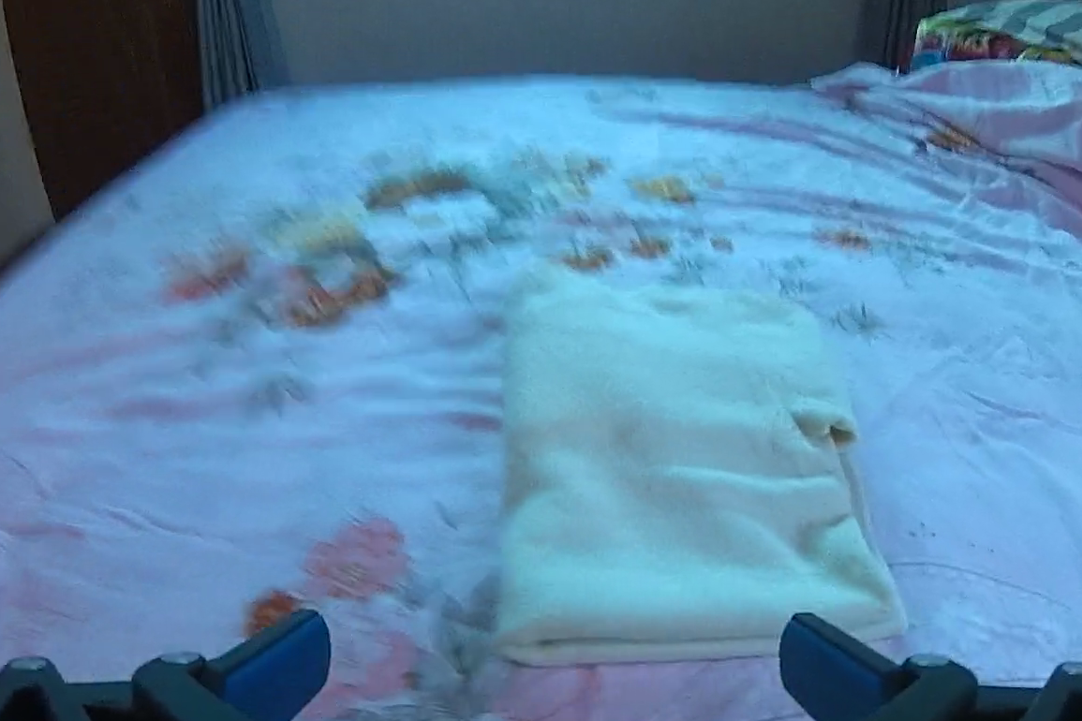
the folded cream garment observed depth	34.2 cm
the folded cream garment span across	17.9 cm
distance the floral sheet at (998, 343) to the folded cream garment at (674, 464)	33.4 cm
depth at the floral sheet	47.3 cm
